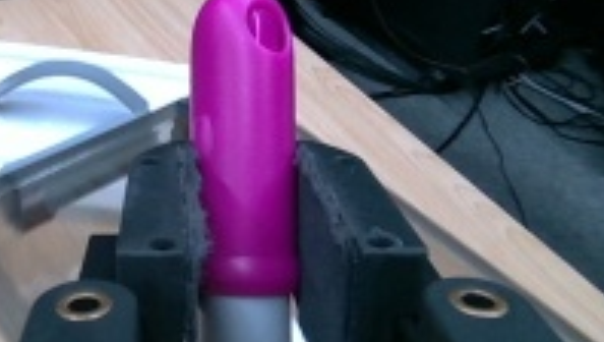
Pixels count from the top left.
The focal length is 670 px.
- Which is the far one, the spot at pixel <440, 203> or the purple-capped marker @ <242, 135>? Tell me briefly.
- I'd go with the spot at pixel <440, 203>.
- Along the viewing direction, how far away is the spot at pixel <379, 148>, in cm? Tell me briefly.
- Close to 53.9 cm.
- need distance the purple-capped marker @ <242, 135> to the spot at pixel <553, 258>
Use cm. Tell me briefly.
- Estimated: 43.6 cm.
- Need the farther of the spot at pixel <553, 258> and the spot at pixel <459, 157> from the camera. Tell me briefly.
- Looks like the spot at pixel <459, 157>.
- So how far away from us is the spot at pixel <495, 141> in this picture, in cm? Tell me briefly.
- 182.5 cm.
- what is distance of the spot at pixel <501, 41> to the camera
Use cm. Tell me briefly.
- Estimated at 192.2 cm.
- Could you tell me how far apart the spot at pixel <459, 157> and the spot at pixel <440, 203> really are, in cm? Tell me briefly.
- approx 125.9 cm
